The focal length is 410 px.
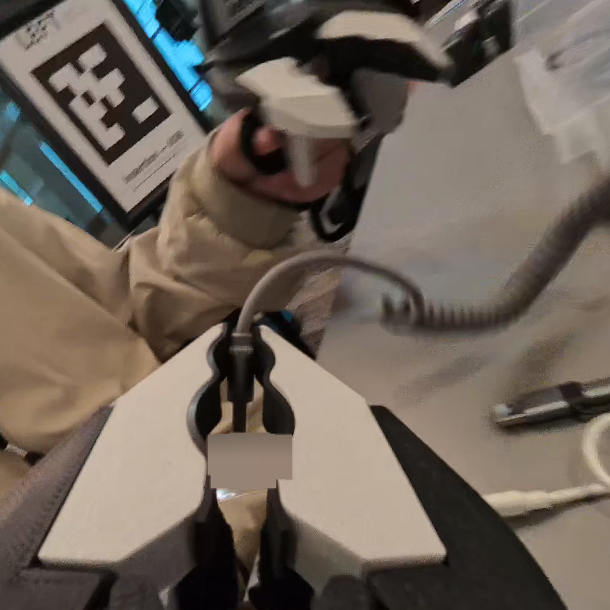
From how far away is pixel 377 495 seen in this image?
0.235 feet

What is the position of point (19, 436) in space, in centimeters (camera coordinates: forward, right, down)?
(28.1, -22.9, 10.6)

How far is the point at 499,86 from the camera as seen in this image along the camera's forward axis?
607mm

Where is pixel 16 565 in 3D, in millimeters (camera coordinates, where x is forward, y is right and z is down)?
(51, -44, 40)

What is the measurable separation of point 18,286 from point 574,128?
436 mm

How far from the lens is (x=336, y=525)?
0.213 feet

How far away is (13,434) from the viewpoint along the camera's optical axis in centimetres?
27.9

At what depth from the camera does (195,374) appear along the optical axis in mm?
101

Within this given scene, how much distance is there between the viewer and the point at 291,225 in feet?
1.253

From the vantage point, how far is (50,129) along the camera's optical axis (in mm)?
593

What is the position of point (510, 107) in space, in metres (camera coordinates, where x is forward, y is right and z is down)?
(0.519, 0.210, -0.200)

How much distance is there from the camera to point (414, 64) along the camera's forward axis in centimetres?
23.8

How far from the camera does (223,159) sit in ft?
1.085
